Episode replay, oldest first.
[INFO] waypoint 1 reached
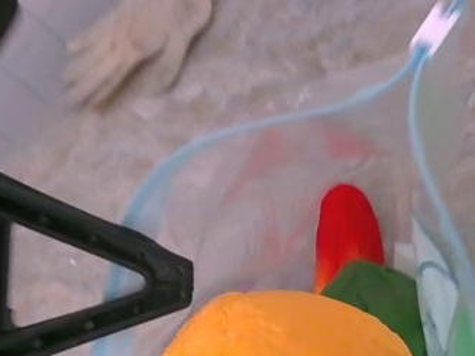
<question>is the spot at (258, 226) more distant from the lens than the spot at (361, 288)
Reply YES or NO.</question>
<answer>YES</answer>
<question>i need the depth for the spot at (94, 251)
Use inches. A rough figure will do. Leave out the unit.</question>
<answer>7</answer>
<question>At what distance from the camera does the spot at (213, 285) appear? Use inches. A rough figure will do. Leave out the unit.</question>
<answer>18</answer>
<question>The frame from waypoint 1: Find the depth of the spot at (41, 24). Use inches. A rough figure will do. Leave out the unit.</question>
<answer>28</answer>
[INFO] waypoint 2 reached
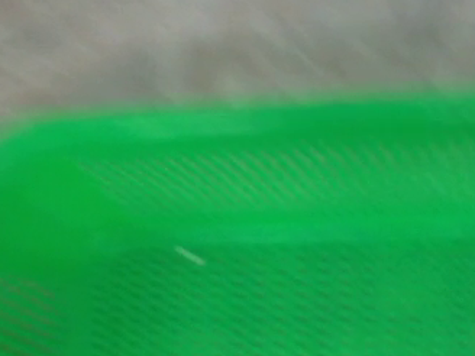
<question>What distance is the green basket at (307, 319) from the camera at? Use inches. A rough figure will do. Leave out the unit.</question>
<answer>12</answer>
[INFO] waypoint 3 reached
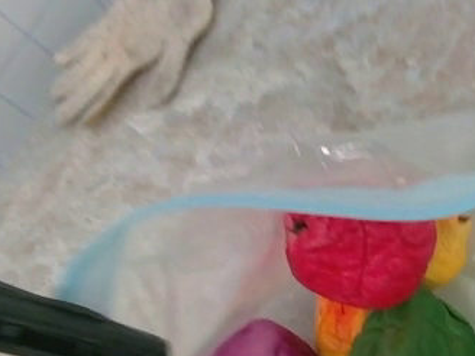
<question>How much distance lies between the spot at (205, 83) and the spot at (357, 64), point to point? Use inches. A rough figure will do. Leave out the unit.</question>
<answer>5</answer>
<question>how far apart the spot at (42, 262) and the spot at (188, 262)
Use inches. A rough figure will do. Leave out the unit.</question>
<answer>6</answer>
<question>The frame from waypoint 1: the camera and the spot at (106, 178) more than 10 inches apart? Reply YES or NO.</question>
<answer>YES</answer>
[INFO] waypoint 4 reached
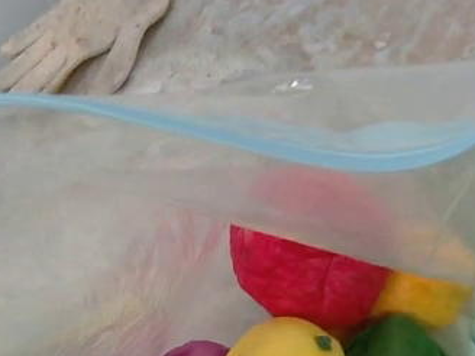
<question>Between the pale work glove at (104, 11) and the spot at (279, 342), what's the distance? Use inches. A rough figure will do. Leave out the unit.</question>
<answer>16</answer>
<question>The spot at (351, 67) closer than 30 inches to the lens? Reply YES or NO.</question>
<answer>YES</answer>
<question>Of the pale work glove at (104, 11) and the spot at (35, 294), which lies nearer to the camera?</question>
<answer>spot at (35, 294)</answer>
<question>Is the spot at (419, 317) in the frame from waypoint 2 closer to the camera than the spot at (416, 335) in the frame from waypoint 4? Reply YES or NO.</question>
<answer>NO</answer>
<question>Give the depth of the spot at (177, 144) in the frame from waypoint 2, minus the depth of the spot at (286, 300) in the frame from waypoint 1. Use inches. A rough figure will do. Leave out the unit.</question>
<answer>6</answer>
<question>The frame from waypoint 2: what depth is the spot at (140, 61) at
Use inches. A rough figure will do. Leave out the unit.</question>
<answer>15</answer>
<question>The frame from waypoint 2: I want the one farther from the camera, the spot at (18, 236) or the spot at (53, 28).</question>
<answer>spot at (53, 28)</answer>
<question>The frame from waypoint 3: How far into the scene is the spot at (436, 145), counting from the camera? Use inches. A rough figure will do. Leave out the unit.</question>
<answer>15</answer>
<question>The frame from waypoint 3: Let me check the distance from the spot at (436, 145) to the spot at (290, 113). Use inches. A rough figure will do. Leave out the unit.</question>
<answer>5</answer>
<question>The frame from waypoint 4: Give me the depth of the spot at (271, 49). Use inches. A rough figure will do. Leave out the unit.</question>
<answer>17</answer>
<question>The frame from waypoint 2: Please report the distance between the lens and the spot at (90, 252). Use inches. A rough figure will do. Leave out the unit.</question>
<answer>13</answer>
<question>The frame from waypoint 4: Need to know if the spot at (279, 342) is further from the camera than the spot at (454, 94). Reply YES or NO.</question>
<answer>NO</answer>
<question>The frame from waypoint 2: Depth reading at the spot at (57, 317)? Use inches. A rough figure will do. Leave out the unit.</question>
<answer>12</answer>
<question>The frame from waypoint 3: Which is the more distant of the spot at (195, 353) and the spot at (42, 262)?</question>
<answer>spot at (42, 262)</answer>
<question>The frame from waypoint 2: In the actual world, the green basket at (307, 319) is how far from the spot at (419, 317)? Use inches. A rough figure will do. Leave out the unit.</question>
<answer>2</answer>
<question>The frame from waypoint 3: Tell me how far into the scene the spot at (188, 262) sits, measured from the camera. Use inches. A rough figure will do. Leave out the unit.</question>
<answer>17</answer>
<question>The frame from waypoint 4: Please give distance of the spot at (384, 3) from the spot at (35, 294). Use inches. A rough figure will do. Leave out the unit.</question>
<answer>13</answer>
